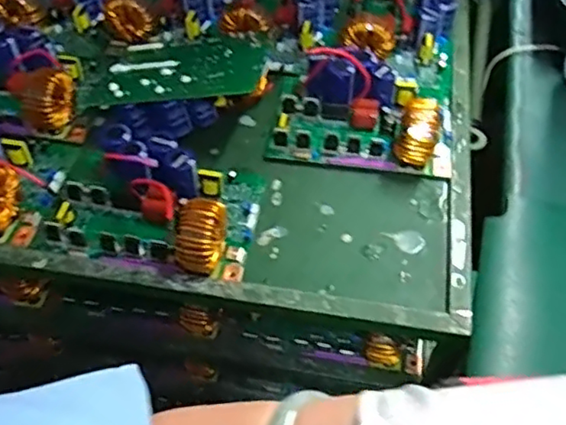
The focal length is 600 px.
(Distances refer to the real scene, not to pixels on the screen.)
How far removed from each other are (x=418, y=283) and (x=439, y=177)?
0.443 feet

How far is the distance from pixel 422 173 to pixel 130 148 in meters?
0.300

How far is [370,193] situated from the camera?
2.056ft

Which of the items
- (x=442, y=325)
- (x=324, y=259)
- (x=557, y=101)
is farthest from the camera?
(x=557, y=101)

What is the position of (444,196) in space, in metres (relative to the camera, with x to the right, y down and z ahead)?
(0.166, -0.017, 0.619)

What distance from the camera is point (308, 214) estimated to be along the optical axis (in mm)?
615

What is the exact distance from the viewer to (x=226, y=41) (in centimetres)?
68.7

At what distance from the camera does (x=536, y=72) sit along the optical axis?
0.723 metres

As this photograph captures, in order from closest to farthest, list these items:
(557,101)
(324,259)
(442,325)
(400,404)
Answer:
(400,404)
(442,325)
(324,259)
(557,101)

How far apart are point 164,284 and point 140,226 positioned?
0.279ft

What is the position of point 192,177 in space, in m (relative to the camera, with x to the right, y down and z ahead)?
(-0.089, -0.034, 0.597)

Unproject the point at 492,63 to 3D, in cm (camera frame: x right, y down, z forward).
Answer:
(26.4, -18.8, 76.1)

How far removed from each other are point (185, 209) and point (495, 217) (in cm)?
30.3

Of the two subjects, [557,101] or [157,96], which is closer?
[157,96]

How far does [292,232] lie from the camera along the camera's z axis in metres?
0.602

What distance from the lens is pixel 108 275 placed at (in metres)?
0.557

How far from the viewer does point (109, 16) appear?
2.483ft

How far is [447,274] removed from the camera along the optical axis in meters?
0.558

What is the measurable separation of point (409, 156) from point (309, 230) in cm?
13.5

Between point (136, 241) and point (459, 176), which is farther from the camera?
point (459, 176)

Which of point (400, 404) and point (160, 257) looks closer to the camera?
point (400, 404)

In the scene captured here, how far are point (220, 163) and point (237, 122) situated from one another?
0.250 ft

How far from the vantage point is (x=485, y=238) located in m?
0.583
